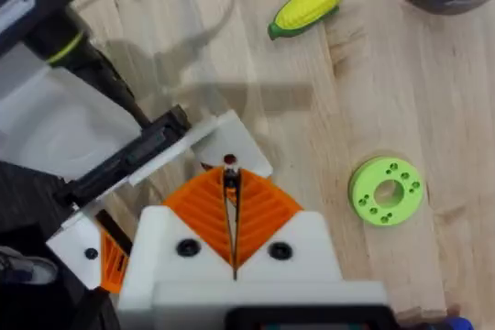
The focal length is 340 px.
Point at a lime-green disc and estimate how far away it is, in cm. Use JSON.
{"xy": [385, 207], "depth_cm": 42.1}
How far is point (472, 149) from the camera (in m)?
0.43
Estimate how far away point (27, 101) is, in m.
0.15
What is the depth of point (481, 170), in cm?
43.4
